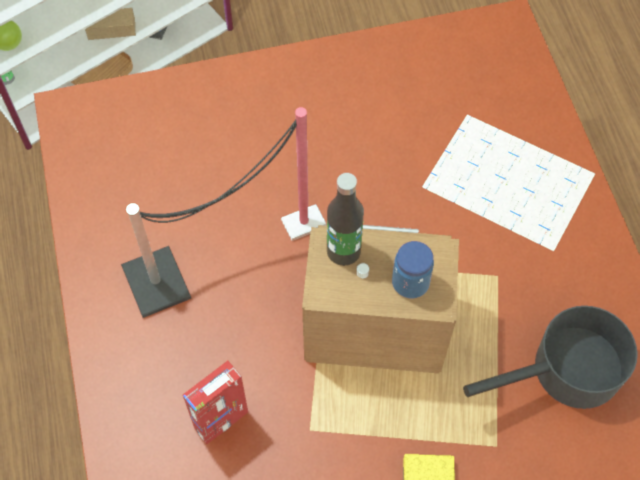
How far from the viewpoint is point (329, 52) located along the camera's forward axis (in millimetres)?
2290

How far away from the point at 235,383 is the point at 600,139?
5.367 feet

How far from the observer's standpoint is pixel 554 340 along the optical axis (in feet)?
6.42

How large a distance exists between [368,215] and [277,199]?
191 millimetres

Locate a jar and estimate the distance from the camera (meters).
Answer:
(412, 269), 1.655 meters

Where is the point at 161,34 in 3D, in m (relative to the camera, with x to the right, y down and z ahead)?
(-0.480, -0.623, 3.096)

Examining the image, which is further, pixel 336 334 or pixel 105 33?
pixel 105 33

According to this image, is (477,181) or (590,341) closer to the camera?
(590,341)

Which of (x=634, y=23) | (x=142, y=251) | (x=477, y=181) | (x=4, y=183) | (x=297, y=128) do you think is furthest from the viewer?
(x=634, y=23)

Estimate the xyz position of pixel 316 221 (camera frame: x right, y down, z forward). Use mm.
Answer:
(-7, -37, 2069)

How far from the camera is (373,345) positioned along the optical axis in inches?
72.39

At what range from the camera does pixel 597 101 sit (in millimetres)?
3014

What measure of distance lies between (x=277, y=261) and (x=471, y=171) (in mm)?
455

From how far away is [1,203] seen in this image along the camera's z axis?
2850 mm

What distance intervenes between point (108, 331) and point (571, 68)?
174.5 cm

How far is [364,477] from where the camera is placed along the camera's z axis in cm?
183.8

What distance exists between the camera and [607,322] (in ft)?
6.28

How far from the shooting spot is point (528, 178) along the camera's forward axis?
7.002 feet
